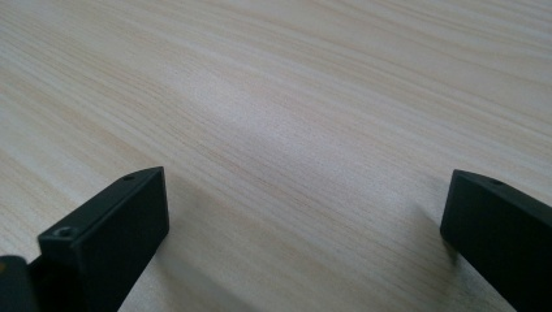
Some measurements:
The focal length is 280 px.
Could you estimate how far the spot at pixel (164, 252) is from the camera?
9.7 centimetres, roughly.
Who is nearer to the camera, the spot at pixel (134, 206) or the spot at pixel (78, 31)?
The closer one is the spot at pixel (134, 206).
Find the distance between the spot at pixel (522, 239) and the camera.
Estimated at 6.2 centimetres.
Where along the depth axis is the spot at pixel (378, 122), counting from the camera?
That's 12.0 centimetres.
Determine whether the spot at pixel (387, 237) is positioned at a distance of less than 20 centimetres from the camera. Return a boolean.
True
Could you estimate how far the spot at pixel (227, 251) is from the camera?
About 9.7 centimetres.
